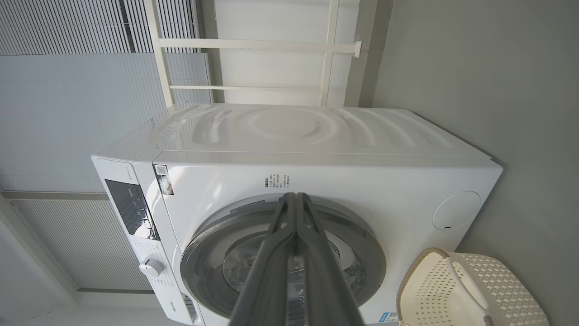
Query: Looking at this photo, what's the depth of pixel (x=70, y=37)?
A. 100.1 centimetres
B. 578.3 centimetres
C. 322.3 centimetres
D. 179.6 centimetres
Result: A
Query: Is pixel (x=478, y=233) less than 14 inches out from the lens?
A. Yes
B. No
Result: B
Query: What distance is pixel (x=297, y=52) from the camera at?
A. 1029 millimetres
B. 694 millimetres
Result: A
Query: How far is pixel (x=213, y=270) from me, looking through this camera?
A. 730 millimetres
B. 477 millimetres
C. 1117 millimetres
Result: B
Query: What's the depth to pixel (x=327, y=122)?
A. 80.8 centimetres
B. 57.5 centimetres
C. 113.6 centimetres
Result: B
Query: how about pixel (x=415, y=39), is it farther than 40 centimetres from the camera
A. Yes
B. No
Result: A
